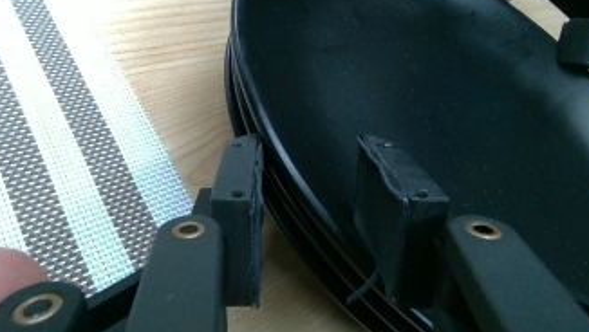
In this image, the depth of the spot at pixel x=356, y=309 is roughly 0.093 metres.
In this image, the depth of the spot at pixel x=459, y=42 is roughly 0.223 metres.
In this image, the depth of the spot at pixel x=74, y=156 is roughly 0.123 metres.
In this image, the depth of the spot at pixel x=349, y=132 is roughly 0.165 metres.
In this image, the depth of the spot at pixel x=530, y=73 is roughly 0.221 metres.
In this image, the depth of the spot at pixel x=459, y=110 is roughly 0.204 metres.
